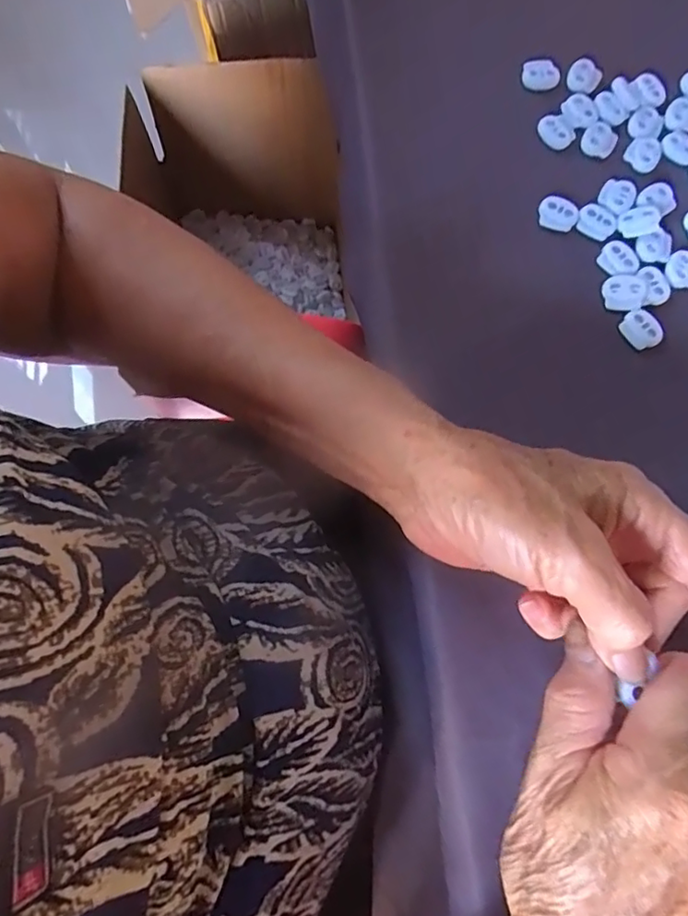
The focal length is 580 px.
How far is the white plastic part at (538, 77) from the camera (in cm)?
35.5
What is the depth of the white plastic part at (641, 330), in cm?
31.4
